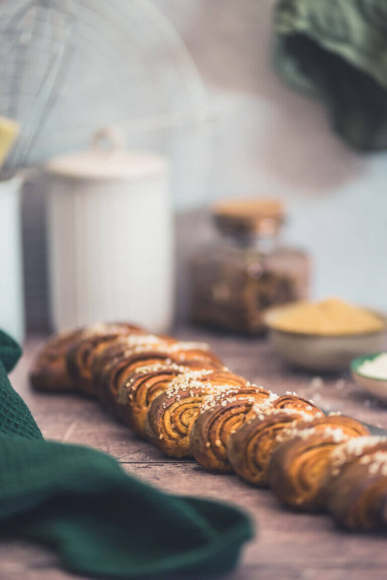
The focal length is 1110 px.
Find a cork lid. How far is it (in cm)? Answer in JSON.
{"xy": [249, 217], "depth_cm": 100.5}
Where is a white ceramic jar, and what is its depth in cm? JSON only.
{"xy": [110, 235], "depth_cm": 98.8}
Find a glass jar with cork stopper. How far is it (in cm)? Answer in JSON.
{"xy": [246, 268], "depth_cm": 101.1}
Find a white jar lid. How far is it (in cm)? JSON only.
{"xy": [107, 159], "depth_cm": 99.3}
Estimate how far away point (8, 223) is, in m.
0.970
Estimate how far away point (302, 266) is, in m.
1.019
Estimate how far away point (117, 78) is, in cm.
105.9
